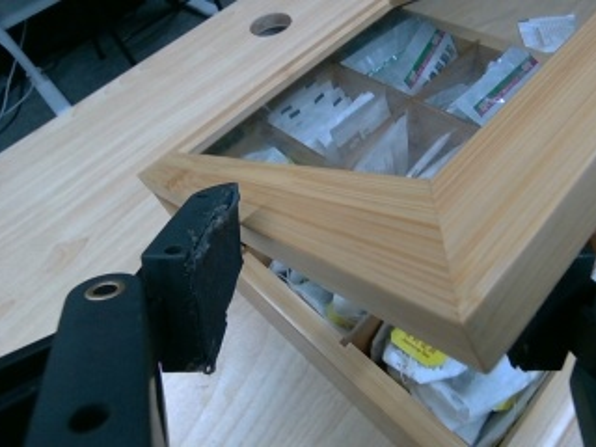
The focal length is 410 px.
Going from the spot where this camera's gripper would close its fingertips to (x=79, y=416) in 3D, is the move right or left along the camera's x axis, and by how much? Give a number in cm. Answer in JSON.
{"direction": "left", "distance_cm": 3.8}

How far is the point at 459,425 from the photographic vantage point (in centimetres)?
15.5

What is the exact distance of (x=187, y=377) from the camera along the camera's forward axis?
0.829ft

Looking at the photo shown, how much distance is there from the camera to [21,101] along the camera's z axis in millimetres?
1780

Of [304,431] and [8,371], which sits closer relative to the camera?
[8,371]

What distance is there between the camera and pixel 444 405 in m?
0.157

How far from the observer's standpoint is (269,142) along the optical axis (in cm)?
25.8

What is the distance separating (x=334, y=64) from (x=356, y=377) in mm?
210

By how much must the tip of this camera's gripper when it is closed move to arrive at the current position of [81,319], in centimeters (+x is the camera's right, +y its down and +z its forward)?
(-4.6, 2.0, -4.0)

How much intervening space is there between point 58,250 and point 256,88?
0.210 meters

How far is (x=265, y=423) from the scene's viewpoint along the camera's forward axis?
228mm

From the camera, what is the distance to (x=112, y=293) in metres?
0.074

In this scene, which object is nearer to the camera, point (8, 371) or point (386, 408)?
point (8, 371)

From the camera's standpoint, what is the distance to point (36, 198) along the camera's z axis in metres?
0.378

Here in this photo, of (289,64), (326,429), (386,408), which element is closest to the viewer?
(386,408)

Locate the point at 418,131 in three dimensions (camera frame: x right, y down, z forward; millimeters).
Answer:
(74, -57, 246)

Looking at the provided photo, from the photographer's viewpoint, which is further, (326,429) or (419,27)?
(419,27)

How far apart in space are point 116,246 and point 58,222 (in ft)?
0.228

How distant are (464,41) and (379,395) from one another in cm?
23.7

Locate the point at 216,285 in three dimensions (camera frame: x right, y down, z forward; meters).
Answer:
(-0.017, 0.014, 0.089)

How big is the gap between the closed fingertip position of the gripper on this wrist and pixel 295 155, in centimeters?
14.5

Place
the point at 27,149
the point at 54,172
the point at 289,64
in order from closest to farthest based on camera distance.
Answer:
the point at 289,64
the point at 54,172
the point at 27,149

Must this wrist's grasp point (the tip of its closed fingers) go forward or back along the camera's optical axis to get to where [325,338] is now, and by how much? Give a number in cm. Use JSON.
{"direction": "forward", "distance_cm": 6.5}

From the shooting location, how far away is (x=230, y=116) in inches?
10.06

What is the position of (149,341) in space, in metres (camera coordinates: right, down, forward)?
(-0.022, 0.018, 0.063)

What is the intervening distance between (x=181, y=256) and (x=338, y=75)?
23.7 cm

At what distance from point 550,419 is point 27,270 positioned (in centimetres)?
36.0
